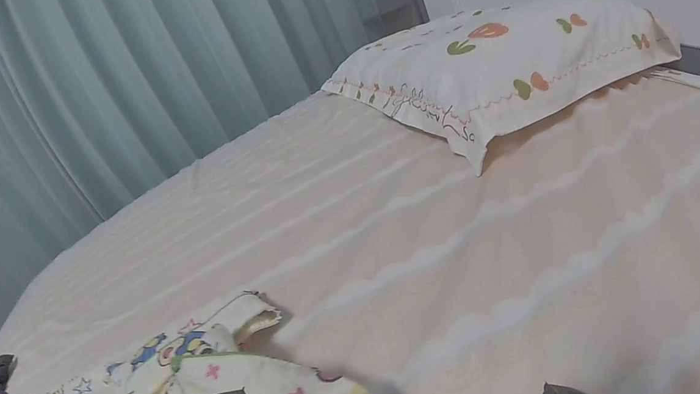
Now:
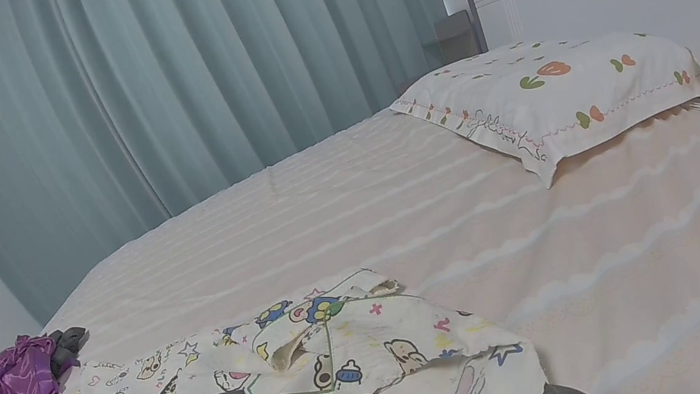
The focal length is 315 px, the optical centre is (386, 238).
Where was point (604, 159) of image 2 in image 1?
[549, 136]
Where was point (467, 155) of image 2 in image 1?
[390, 137]
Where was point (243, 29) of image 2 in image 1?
[169, 12]
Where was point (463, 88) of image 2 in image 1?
[391, 61]
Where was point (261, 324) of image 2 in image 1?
[134, 365]
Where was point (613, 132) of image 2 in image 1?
[560, 104]
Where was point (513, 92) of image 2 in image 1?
[439, 60]
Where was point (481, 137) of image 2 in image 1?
[406, 116]
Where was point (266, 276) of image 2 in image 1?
[163, 295]
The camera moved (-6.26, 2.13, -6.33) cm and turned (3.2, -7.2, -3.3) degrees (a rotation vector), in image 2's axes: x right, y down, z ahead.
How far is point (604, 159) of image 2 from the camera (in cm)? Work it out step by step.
Same point in image 1: (549, 136)
Lens distortion: too large to triangulate
Estimated depth: about 33.6 cm
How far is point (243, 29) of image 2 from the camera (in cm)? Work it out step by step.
Same point in image 1: (169, 12)
Lens distortion: too large to triangulate
Estimated depth: about 113.4 cm
